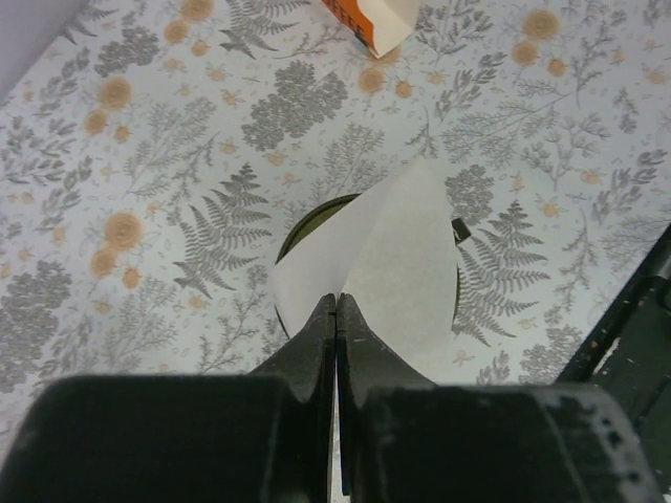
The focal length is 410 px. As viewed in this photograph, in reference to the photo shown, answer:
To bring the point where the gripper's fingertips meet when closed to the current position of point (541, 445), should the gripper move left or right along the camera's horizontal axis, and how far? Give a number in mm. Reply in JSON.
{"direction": "right", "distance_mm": 17}

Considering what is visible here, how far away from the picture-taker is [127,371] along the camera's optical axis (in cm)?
44.3

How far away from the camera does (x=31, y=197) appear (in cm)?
48.1

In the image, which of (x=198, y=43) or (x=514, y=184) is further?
(x=198, y=43)

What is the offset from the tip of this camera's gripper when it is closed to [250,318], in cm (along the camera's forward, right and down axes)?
(29.3, -9.7, 5.1)

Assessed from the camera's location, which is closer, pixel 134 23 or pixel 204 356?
pixel 204 356

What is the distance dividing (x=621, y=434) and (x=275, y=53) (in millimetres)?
528

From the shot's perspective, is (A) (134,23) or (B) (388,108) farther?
(A) (134,23)

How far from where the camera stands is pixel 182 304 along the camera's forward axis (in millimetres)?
450

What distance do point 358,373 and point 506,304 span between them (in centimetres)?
38.6

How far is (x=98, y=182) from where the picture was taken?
0.48m

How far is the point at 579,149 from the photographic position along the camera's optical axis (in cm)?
44.4

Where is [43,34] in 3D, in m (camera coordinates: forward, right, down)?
(0.505, -0.370, -0.272)

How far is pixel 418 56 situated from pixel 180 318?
400mm

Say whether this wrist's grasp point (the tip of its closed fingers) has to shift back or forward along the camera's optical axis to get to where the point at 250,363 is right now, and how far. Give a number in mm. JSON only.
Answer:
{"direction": "forward", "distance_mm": 287}

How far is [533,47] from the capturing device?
1.525 feet

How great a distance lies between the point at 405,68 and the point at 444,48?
0.05 m

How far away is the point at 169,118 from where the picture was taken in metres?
0.48

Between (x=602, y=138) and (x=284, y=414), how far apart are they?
1.696ft

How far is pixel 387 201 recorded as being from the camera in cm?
18.7

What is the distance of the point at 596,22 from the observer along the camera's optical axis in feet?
1.52

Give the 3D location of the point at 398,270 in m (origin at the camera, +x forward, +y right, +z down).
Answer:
(0.187, 0.026, 0.008)

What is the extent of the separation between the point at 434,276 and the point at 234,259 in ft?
1.00

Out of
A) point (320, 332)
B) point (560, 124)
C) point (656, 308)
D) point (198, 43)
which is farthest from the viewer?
point (198, 43)

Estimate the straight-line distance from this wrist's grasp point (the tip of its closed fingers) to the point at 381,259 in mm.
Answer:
43

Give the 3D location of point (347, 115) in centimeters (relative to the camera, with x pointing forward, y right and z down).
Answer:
(46.8, 0.7, -15.6)

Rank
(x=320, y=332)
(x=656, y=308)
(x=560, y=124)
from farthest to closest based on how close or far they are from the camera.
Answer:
(x=560, y=124) > (x=656, y=308) > (x=320, y=332)
